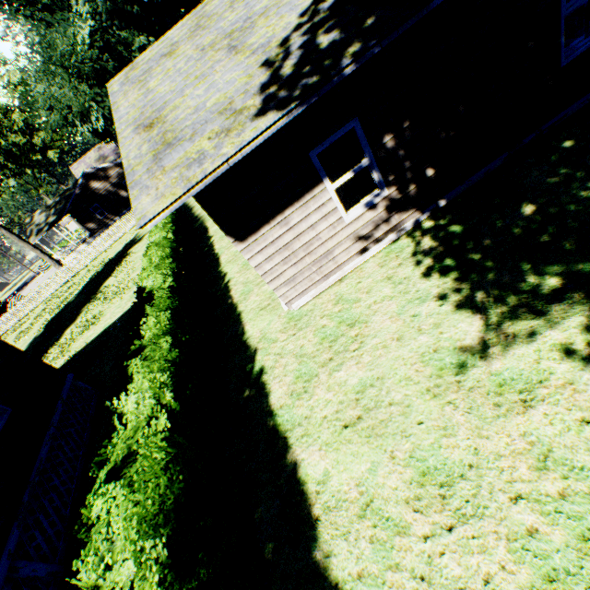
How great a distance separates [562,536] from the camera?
2656mm

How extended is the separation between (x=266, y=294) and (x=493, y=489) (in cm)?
608

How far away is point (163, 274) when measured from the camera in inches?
327

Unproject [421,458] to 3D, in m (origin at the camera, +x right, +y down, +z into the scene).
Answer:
(1.56, 2.01, 3.62)

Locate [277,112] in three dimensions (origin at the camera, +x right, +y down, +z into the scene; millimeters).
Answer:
(-226, -2292, 3713)

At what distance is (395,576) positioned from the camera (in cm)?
306

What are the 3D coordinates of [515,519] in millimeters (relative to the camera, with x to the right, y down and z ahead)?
(2152, 2188, 2875)

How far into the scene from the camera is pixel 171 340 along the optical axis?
5918mm

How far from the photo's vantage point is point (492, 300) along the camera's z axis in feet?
14.7

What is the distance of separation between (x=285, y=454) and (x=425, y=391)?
7.70ft

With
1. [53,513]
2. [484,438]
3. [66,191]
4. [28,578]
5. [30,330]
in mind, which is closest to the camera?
[484,438]

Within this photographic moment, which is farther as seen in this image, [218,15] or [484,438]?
[218,15]

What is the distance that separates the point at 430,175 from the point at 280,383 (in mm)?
5188

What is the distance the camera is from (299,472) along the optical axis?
4328mm

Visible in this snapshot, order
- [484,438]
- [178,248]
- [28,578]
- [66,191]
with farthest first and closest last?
1. [66,191]
2. [178,248]
3. [28,578]
4. [484,438]

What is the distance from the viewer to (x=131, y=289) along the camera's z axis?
51.5 feet

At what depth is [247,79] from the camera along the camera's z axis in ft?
14.7

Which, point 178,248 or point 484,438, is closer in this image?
point 484,438

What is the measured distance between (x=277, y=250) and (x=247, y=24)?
4.25 metres

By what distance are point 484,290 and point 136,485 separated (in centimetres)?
541

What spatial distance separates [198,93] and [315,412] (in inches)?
225

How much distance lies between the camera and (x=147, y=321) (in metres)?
6.88

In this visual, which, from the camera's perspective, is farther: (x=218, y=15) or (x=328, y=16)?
(x=218, y=15)
